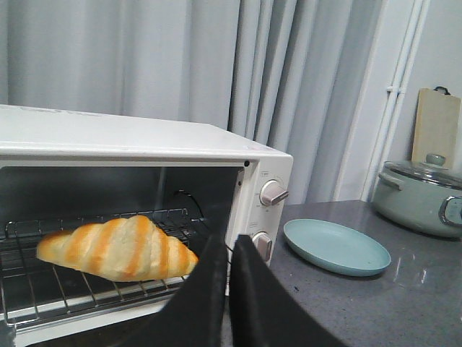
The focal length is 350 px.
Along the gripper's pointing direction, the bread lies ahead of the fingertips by 19.1 centimetres.
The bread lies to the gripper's left.
